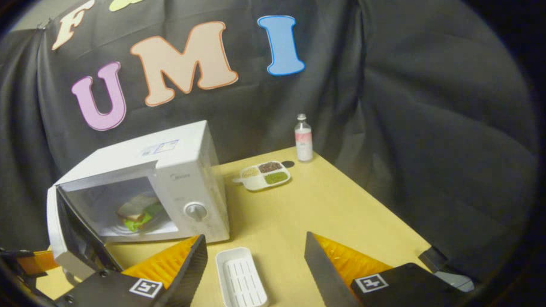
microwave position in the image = (168, 171)
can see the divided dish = Yes.
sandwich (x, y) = (138, 213)
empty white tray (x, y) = (241, 278)
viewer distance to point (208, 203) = 0.333 metres.
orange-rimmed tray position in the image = No orange-rimmed tray in view.
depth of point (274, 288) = 0.265 metres.
